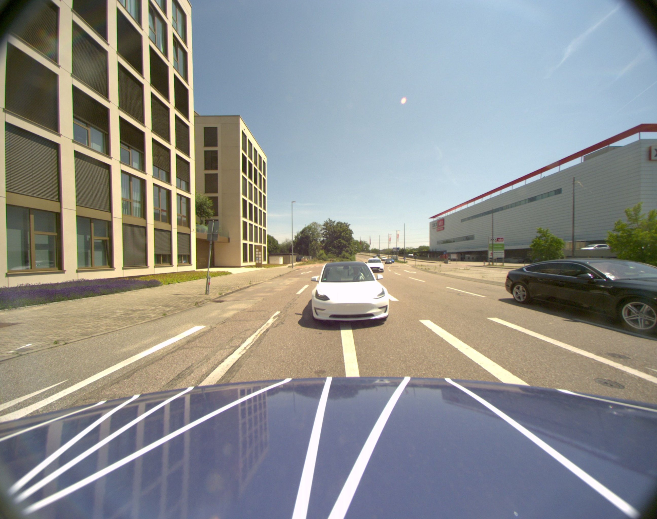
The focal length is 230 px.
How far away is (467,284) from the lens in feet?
43.4

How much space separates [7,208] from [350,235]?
2823 inches

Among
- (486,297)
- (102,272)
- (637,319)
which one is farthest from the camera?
(102,272)

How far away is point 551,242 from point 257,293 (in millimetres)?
45280

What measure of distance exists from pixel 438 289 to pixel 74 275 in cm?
1927

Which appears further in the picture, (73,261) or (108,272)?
(108,272)

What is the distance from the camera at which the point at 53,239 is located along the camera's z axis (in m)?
12.0

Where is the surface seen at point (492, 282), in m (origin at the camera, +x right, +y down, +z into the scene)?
(8.88, 1.13, 12.56)

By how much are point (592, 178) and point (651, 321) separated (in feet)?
284

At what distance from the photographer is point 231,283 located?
1605 centimetres

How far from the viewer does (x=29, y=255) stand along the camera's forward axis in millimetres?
11795

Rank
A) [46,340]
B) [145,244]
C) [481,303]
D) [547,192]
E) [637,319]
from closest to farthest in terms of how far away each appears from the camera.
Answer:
1. [637,319]
2. [46,340]
3. [481,303]
4. [145,244]
5. [547,192]

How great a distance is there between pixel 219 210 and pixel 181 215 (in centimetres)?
1423

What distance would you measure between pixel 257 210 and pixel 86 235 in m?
30.6

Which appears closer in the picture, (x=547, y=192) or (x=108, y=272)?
(x=108, y=272)

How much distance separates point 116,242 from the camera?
48.7 ft

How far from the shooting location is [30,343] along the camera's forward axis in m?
5.04

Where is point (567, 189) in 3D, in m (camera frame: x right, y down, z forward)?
(68.53, -20.81, 66.47)

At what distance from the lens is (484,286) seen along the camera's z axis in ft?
41.1

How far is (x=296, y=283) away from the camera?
16.0 m

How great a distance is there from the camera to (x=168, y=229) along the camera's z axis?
19.7 m

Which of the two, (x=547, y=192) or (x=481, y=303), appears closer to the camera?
(x=481, y=303)

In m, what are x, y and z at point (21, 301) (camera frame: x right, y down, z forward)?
(-10.00, 1.29, 7.48)
